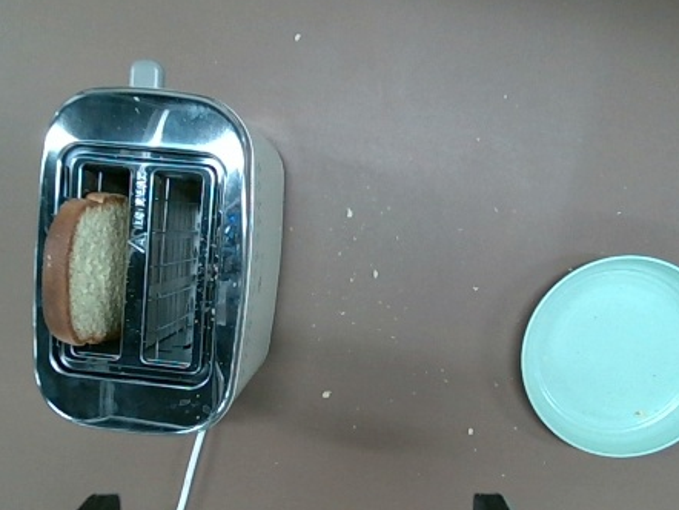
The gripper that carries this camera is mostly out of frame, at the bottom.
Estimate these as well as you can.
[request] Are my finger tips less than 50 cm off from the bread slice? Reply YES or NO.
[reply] YES.
